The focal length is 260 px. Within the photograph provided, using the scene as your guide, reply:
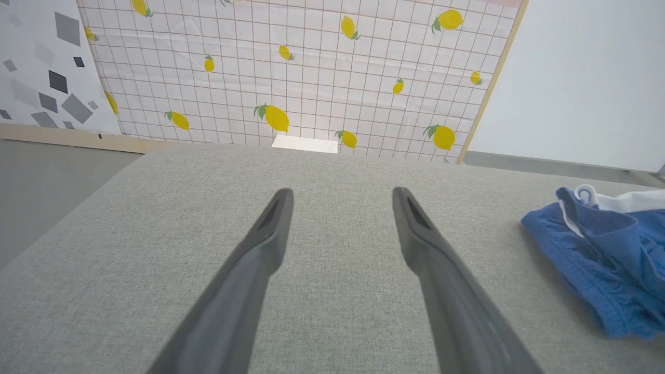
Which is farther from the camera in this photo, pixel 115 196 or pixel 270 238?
pixel 115 196

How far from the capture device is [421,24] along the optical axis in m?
0.70

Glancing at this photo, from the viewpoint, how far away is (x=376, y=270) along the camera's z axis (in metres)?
0.21

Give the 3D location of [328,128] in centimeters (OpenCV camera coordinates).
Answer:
(-1.1, -16.6, 87.4)

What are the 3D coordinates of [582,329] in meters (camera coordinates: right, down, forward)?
(0.194, 0.119, 0.182)

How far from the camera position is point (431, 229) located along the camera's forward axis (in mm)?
81

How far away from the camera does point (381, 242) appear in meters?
0.24

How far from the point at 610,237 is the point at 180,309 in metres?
0.33

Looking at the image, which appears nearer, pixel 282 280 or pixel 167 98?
pixel 282 280

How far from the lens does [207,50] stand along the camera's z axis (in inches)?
29.14

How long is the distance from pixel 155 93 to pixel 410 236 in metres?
0.99

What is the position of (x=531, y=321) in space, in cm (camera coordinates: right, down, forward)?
(15.3, 11.2, 18.5)

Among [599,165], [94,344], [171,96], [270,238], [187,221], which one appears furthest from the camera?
[599,165]

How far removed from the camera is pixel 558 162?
44.61 inches

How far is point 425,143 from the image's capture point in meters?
0.89

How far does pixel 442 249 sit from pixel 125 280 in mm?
233

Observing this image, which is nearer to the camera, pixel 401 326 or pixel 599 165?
pixel 401 326

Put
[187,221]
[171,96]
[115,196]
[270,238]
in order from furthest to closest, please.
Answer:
[171,96] > [115,196] > [187,221] > [270,238]

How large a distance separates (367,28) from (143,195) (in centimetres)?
68.5

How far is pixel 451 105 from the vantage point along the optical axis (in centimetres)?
81.8

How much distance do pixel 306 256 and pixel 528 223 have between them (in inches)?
8.72

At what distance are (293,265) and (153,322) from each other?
10.4 cm

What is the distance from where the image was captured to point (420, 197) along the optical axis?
30.5cm
